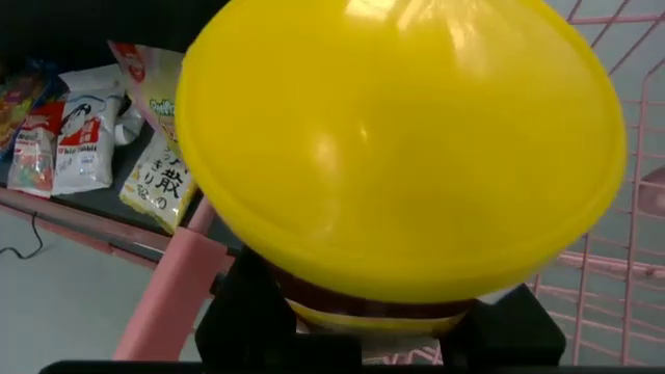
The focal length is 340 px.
The spot at <26, 108> appears at a camera distance of 66 centimetres.
The spot at <81, 349> appears at a camera distance of 103 centimetres.
The spot at <18, 89> appears at a camera distance of 70 centimetres.
The spot at <38, 158> appears at a camera distance of 58 centimetres.
The spot at <61, 264> appears at a camera distance of 116 centimetres.
The spot at <122, 137> appears at a camera distance of 53 centimetres.
